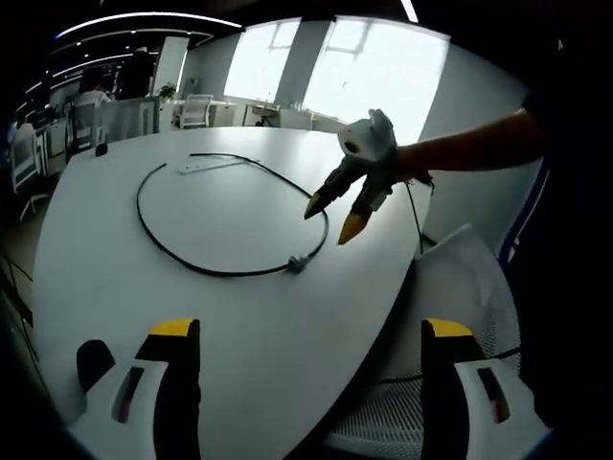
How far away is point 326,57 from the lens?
2.300 meters

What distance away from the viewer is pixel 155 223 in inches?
11.52

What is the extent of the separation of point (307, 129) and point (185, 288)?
184.5 centimetres

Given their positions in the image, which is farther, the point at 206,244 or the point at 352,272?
the point at 352,272

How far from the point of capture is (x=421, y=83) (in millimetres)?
1735

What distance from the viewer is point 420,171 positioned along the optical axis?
0.281 metres

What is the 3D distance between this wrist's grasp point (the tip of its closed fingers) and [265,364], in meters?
0.120

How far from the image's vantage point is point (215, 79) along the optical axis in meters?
3.714

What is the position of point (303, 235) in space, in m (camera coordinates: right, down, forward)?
(-0.013, 0.007, 0.396)

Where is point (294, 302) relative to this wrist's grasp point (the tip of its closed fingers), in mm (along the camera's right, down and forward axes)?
(-24, 38, 149)

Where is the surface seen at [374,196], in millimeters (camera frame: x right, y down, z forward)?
(95, -51, 283)

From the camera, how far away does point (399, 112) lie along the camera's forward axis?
6.863ft

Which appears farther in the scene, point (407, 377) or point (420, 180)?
point (420, 180)

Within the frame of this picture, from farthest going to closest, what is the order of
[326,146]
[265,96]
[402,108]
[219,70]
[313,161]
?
1. [219,70]
2. [265,96]
3. [402,108]
4. [326,146]
5. [313,161]

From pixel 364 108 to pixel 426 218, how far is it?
5.525 feet

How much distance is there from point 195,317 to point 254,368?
0.091 metres

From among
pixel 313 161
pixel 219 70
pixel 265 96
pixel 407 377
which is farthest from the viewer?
pixel 219 70

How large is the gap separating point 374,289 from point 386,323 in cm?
6.3

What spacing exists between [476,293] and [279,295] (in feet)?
0.985

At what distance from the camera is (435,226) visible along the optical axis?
216.7 cm

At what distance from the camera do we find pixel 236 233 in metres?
0.343

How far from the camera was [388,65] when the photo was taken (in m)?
1.874

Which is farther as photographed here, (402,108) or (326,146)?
(402,108)

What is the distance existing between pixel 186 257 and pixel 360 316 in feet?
0.900

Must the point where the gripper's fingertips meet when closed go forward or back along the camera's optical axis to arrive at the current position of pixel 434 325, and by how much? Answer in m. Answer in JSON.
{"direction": "back", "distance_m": 0.028}

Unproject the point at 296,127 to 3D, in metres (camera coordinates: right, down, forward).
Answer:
(-0.118, -0.922, 1.636)

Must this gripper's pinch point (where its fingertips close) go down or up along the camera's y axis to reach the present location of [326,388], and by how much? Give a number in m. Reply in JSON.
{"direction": "down", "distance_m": 0.114}
